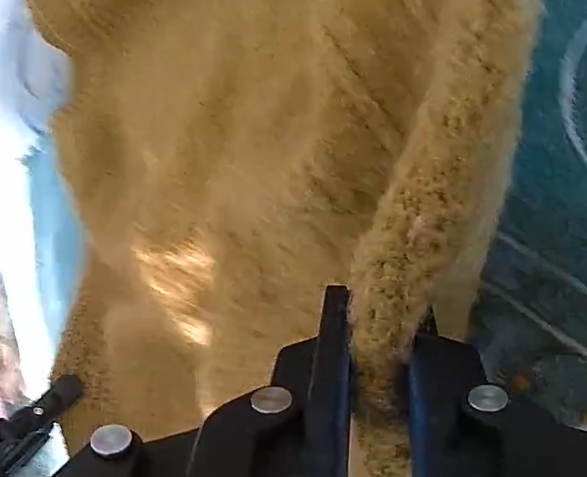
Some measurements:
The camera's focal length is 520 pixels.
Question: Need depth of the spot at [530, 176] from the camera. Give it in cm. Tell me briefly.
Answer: Somewhere near 15.7 centimeters.

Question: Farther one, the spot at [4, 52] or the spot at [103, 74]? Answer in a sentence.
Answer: My answer is the spot at [4, 52].

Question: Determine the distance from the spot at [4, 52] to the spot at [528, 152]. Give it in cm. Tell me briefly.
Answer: Roughly 64.0 centimeters.

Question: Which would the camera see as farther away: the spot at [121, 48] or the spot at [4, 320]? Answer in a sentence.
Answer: My answer is the spot at [4, 320].

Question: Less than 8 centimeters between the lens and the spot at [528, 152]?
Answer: no

